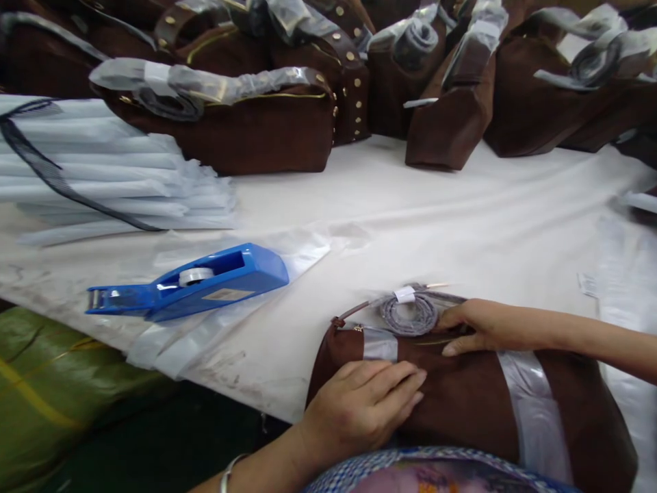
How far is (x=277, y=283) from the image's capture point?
35.9 centimetres

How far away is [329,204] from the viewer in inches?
17.52

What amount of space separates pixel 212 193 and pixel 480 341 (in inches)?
20.45

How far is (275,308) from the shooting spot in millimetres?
354

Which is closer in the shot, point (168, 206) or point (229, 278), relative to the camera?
point (229, 278)

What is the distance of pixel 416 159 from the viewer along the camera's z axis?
42.7 centimetres

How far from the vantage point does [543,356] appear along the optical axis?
209mm

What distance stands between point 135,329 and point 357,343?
0.350m

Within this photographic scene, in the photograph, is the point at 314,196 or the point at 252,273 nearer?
the point at 252,273

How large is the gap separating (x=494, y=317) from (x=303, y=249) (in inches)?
12.01

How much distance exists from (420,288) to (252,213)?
357 millimetres

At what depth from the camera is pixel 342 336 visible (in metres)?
0.274

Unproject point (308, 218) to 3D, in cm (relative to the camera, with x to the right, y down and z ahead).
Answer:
(-3.4, -7.2, 42.2)

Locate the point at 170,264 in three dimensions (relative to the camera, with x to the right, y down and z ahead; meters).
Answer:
(-0.267, 0.043, 0.418)

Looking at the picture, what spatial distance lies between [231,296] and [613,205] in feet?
2.454

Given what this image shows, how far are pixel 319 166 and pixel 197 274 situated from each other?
1.200 feet

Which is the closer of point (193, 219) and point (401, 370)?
point (401, 370)

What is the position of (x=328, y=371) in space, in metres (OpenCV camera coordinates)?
(0.002, 0.198, 0.257)

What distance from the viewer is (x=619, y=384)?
0.230 m

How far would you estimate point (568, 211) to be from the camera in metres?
0.357

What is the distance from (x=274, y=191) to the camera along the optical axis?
0.474 metres
